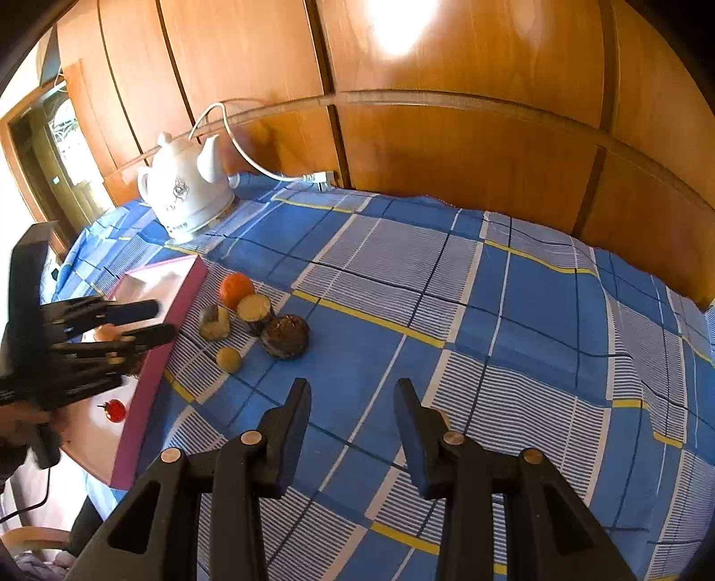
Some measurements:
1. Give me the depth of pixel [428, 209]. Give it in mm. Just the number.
350
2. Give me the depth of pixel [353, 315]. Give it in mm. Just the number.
259
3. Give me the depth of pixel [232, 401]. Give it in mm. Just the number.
218
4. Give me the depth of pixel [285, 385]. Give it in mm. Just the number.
224
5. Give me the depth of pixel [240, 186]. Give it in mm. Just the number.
511
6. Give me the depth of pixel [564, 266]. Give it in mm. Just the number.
254
